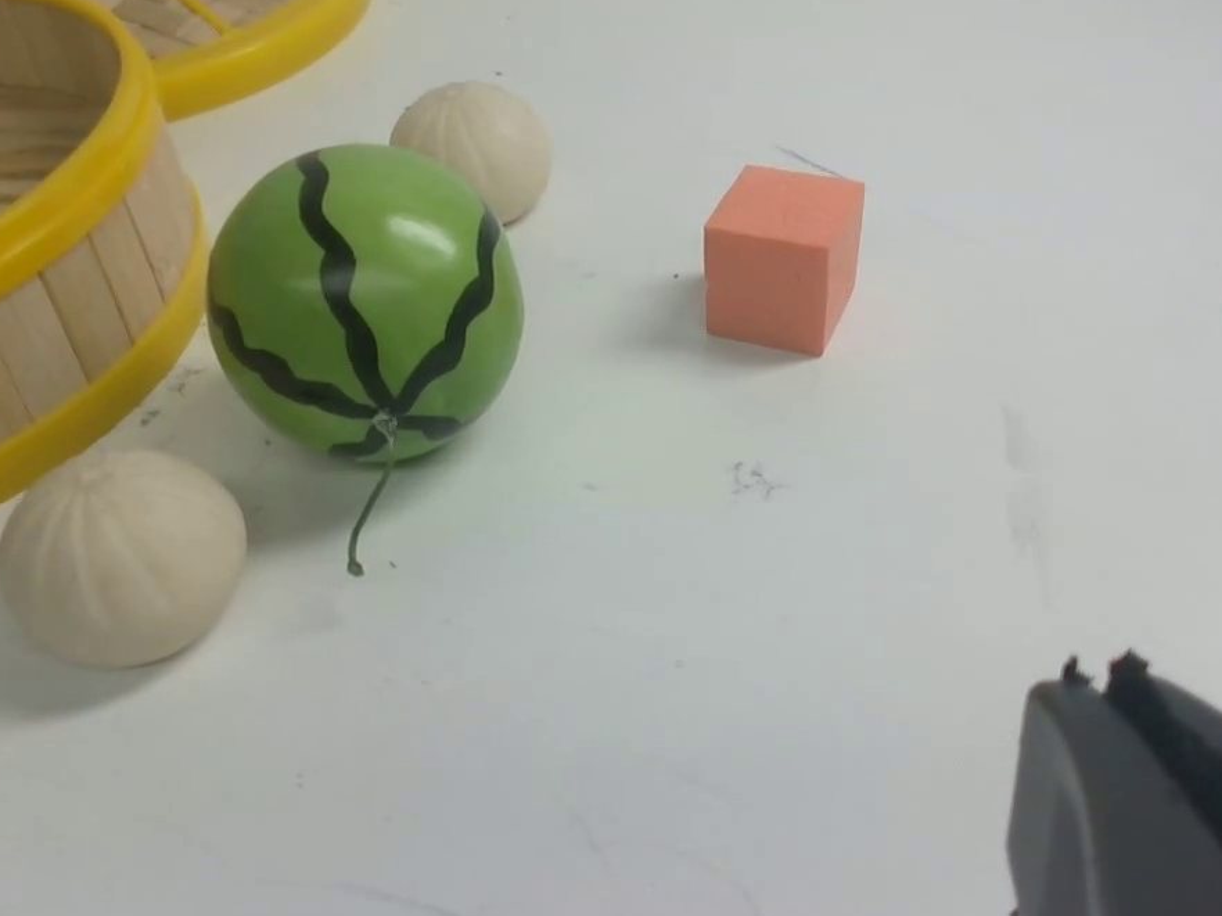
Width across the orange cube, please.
4.4 cm

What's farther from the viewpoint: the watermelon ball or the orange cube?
The orange cube

